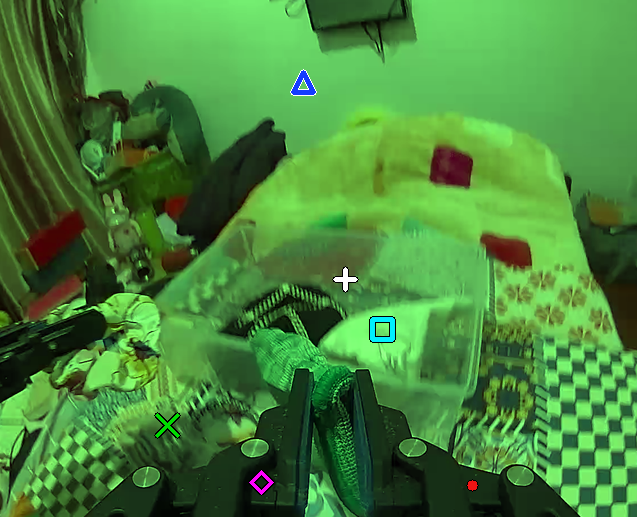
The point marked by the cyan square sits 9.4 inches from the camera.
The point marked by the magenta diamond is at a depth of 2.7 inches.
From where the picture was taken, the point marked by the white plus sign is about 16.1 inches away.
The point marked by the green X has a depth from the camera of 10.1 inches.
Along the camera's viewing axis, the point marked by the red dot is 2.4 inches out.
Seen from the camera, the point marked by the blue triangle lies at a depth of 58.2 inches.
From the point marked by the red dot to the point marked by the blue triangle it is 65.7 inches.
